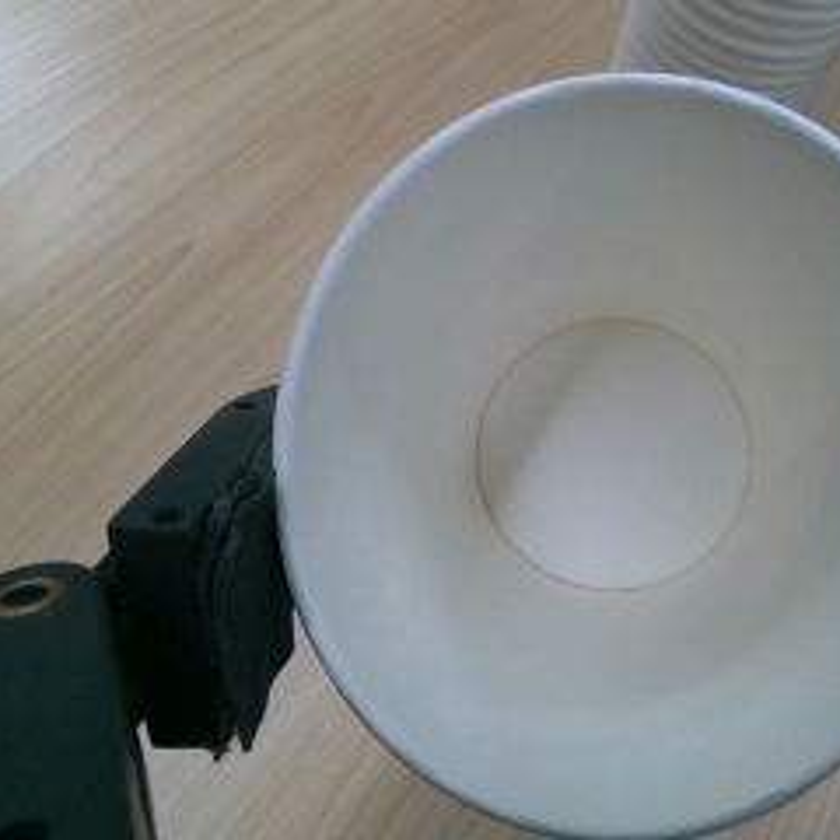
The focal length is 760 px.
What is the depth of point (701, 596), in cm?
11.0
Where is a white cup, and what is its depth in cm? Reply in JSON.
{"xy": [764, 43], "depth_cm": 22.8}
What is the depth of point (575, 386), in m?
0.134
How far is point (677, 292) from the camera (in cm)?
11.8
